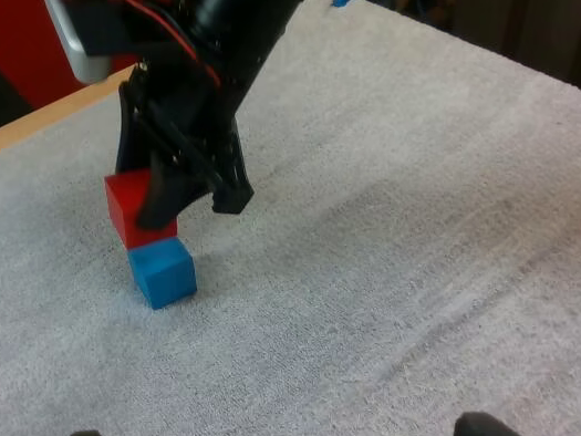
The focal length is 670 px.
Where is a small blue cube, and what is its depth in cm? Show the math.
Pixel: (161, 265)
Edges: (136, 282), (193, 264)
Size in pixels = √((193 − 136)² + (282 − 264)²) = 60 px
Real size ≈ 4.4 cm
Depth = focal length × real size / size in pixels = 670 × 4.4 / 60 = 49.1 cm
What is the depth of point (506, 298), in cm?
49.0
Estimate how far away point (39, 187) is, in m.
0.616
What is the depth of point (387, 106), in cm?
66.0
